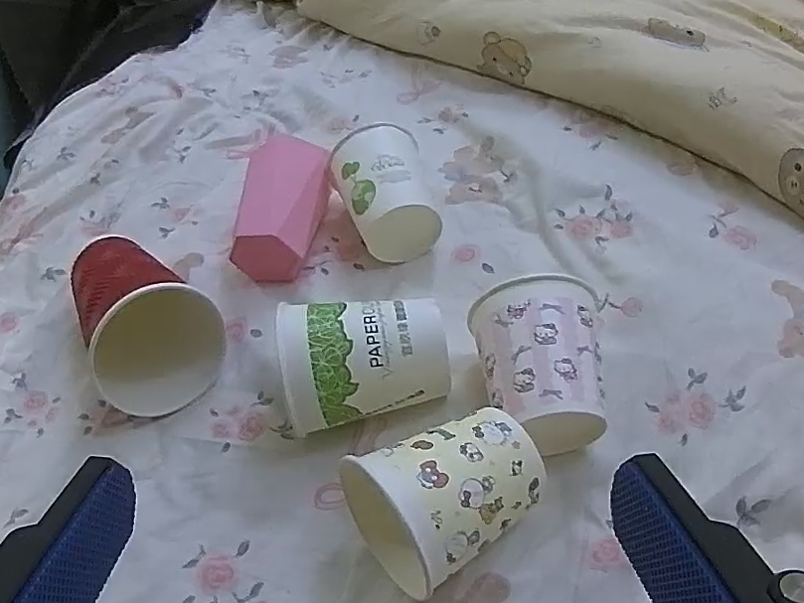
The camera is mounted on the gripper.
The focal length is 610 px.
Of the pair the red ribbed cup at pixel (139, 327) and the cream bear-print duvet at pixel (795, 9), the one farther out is the cream bear-print duvet.
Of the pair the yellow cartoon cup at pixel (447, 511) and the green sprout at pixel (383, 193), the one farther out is the green sprout.
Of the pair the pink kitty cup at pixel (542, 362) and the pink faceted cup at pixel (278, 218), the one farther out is the pink faceted cup.
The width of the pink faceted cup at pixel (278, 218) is 6.0cm.
